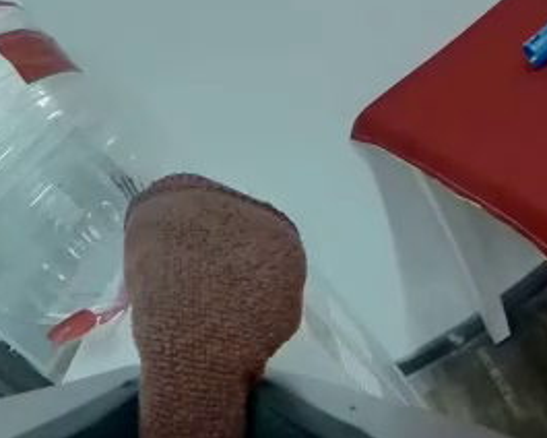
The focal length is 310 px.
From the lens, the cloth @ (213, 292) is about 8.0 centimeters away.
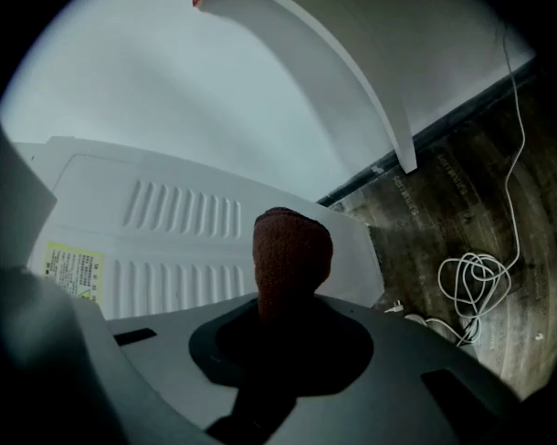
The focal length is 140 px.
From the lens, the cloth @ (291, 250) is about 8.6 centimeters away.
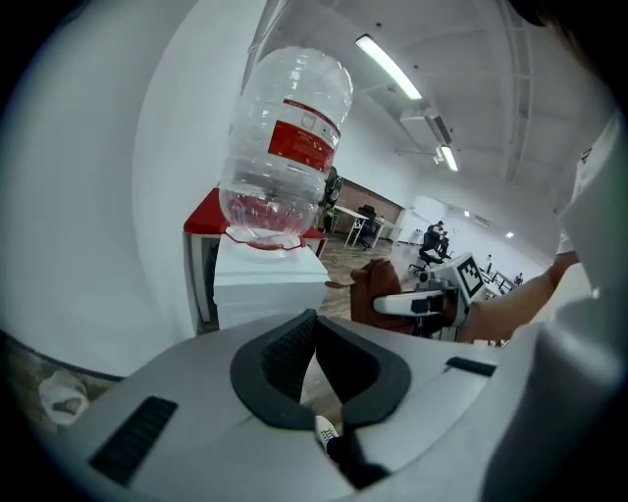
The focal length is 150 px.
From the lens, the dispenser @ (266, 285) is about 28.8 centimeters away.
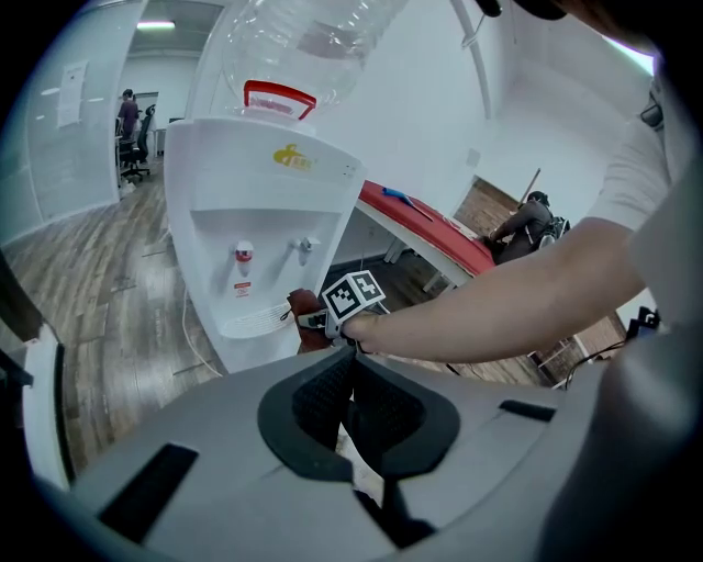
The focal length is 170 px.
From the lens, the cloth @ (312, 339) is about 36.7 centimeters away.
